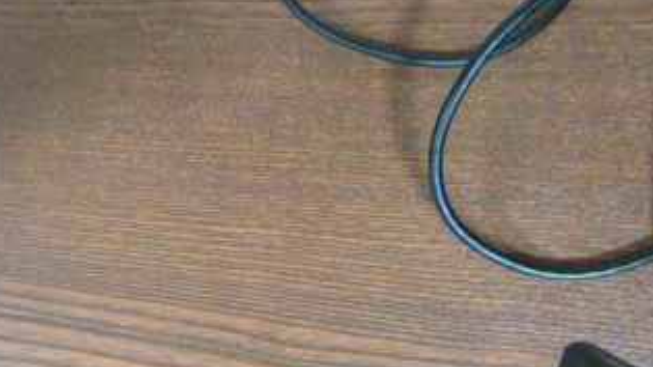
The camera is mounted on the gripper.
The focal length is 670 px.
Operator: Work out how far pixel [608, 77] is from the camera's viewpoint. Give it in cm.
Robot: The depth is 31.0 centimetres.
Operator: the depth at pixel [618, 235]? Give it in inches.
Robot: The depth is 11.8 inches.
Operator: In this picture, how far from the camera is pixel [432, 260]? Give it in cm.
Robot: 30.4 centimetres.
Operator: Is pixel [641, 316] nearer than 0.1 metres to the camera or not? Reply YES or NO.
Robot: NO
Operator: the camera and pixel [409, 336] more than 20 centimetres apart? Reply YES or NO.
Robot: YES
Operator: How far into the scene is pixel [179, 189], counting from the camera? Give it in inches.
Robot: I'd say 12.5 inches.
